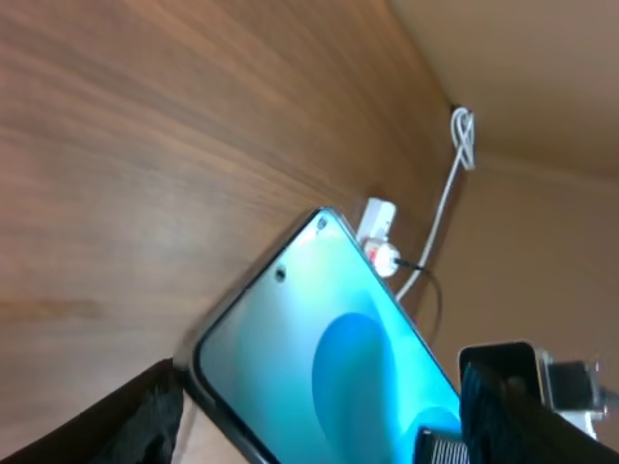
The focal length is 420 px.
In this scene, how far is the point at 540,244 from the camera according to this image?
2.745 feet

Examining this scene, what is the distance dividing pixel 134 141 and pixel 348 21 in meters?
0.270

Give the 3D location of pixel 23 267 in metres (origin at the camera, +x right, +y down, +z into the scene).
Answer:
(-0.175, 0.022, 0.263)

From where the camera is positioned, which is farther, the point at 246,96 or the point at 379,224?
the point at 379,224

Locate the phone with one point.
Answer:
(302, 322)

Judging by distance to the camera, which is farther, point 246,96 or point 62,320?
point 246,96

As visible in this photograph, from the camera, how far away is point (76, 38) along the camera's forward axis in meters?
0.248

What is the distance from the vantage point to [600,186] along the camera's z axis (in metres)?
0.793

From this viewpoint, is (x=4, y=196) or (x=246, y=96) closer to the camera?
(x=4, y=196)

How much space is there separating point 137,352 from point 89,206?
135 mm

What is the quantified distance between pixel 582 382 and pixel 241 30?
0.330 m

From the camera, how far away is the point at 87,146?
0.887ft

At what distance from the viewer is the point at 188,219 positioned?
35.3 cm

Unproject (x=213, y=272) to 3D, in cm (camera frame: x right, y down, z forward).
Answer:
(-8.9, 3.8, 39.2)

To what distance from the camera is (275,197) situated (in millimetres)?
431

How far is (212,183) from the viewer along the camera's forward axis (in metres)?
0.361

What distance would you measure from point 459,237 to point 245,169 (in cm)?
67.8

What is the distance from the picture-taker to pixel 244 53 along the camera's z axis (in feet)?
1.135

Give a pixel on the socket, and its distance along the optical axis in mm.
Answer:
[378,222], 593 mm
